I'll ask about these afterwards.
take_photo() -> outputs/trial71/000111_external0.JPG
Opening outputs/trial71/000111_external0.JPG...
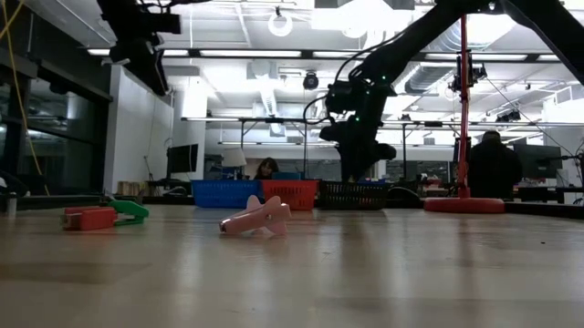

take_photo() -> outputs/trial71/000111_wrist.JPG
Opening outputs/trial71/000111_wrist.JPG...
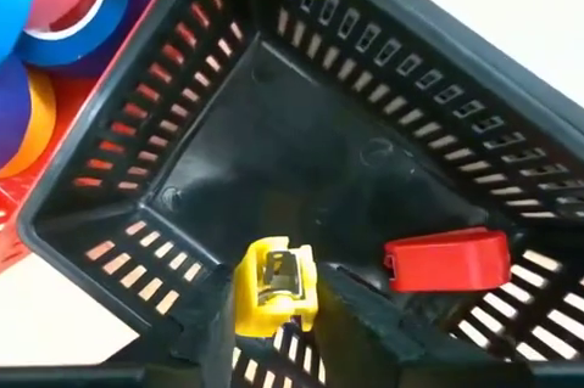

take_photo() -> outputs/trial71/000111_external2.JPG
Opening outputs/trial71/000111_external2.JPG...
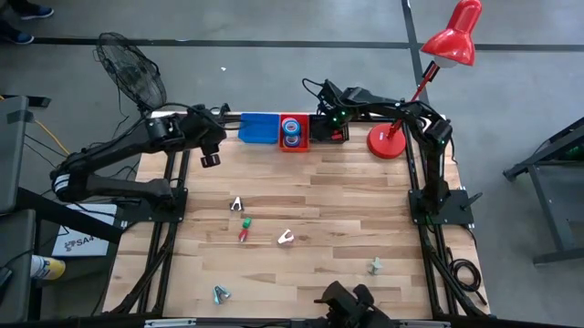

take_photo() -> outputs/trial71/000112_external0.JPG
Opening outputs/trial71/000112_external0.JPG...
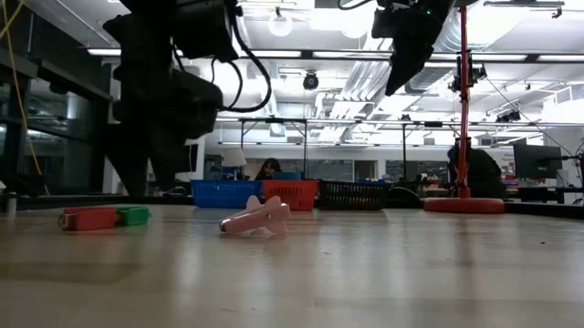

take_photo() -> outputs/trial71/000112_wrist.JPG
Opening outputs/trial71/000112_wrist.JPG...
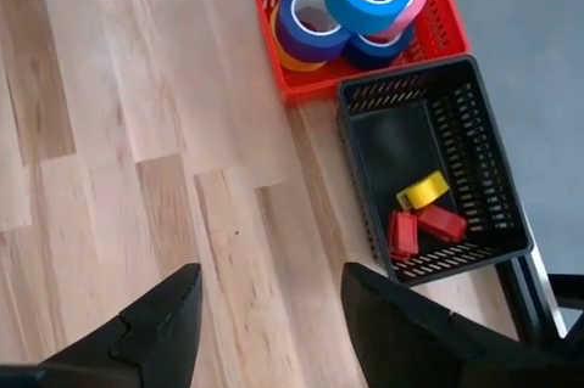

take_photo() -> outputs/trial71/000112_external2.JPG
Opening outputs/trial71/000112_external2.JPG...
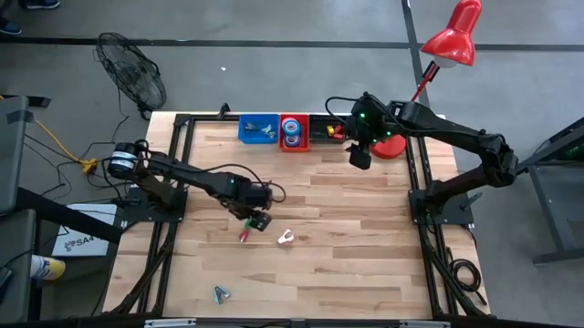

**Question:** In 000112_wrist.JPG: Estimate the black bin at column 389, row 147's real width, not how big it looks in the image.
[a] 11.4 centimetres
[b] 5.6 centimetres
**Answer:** a

